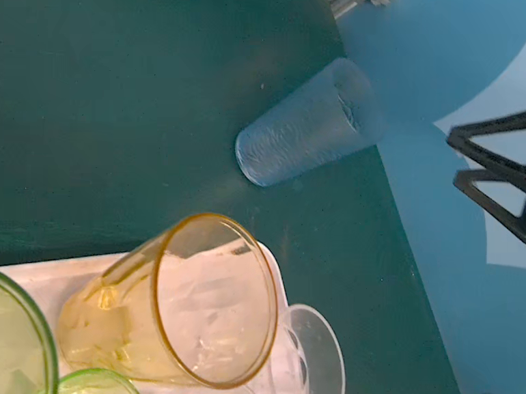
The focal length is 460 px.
Operator: Grasp planning: width of the pale blue tumbler?
1. 3.8 centimetres
2. 12.9 centimetres
3. 7.0 centimetres
Robot: 3
Operator: Next, the distance between the pale blue tumbler seen at (324, 123) and the tray seen at (50, 279).
1. 47.2 centimetres
2. 12.8 centimetres
3. 24.6 centimetres
Robot: 3
Operator: Can u tell how long the pale blue tumbler is
1. 6.5 centimetres
2. 14.6 centimetres
3. 22.0 centimetres
4. 9.7 centimetres
Robot: 2
Operator: how far away is the pale blue tumbler from the camera in this shot
1. 101.5 centimetres
2. 40.6 centimetres
3. 64.2 centimetres
Robot: 2
